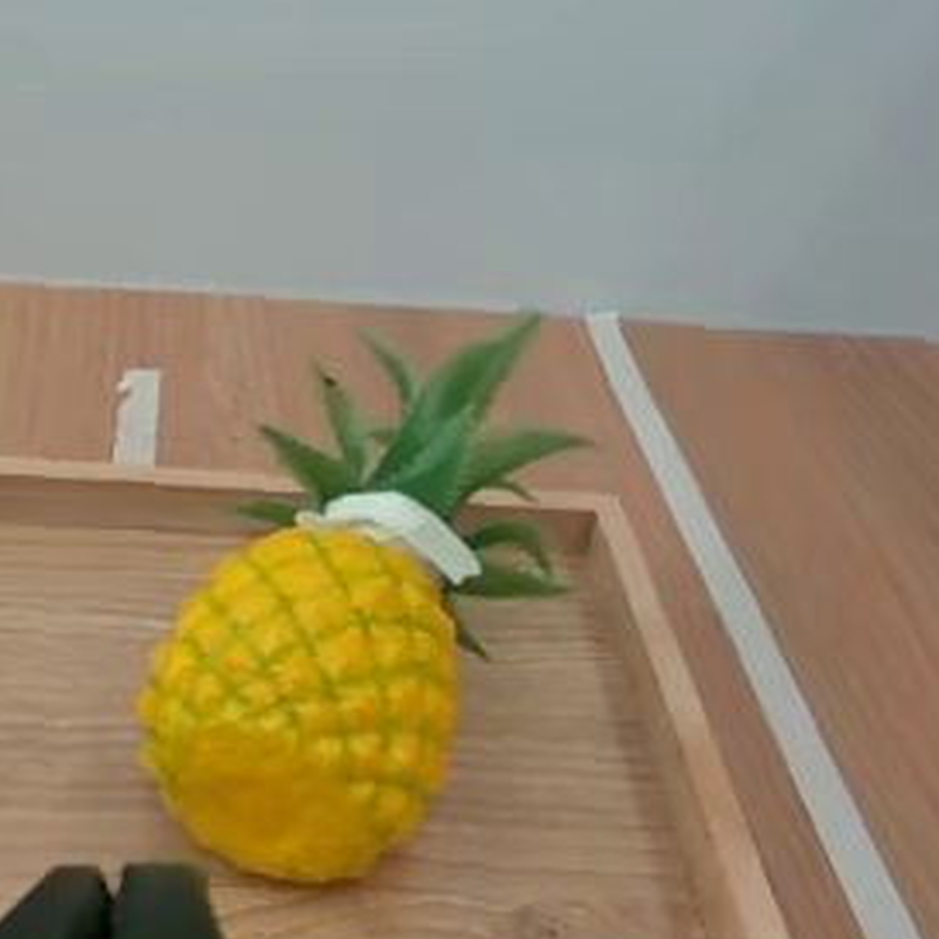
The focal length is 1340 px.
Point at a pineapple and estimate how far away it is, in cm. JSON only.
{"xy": [300, 699], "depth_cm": 22.8}
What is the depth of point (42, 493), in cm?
34.0
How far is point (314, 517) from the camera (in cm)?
27.2
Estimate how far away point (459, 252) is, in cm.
47.1
